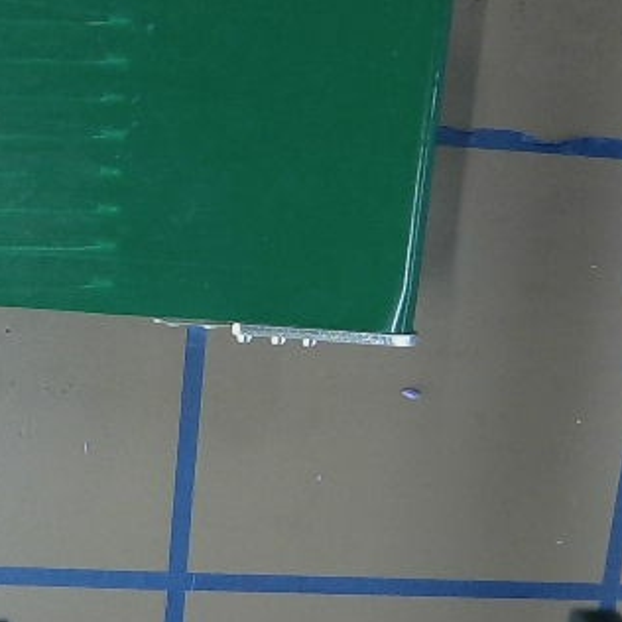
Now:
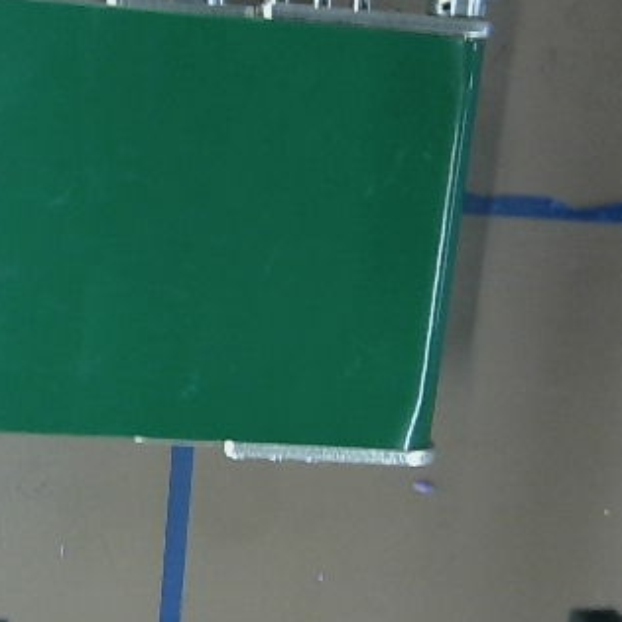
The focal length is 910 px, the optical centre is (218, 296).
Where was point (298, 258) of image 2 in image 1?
[296, 161]
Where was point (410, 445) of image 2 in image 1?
[396, 329]
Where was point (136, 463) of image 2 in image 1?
[154, 369]
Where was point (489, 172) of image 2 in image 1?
[466, 108]
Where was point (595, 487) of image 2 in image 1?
[567, 398]
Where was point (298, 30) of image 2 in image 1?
out of view
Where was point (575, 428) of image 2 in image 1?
[548, 343]
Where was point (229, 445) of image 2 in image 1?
[237, 328]
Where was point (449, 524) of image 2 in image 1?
[435, 431]
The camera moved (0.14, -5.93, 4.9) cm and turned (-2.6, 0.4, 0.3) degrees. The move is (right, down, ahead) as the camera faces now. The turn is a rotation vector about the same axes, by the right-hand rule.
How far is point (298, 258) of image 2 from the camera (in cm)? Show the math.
Same point in image 1: (296, 161)
Lens distortion: small
Without the rotation = (296, 161) rotated by (2.6, -0.4, -0.3) degrees = (289, 118)
Parallax in y = 118 − 258 = -140 px
Pixels from centre = 118 − 296 = -178 px
Depth = (focal length × move down − pixels from centre × move ahead) ÷ parallax = (910 × (-5.93) − (-178) × 4.9) ÷ (-140) = (-5396.3 − (-872.2)) ÷ (-140) = -4524.1 ÷ (-140) = 32.3 cm
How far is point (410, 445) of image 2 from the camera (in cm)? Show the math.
Same point in image 1: (396, 329)
Lens distortion: small
Without the rotation = (396, 329) rotated by (2.6, -0.4, -0.3) degrees = (389, 287)
Parallax in y = 287 − 445 = -158 px
Pixels from centre = 287 − 296 = -9 px
Depth = (focal length × move down − pixels from centre × move ahead) ÷ parallax = (910 × (-5.93) − (-9) × 4.9) ÷ (-158) = (-5396.3 − (-44.1)) ÷ (-158) = -5352.2 ÷ (-158) = 33.9 cm
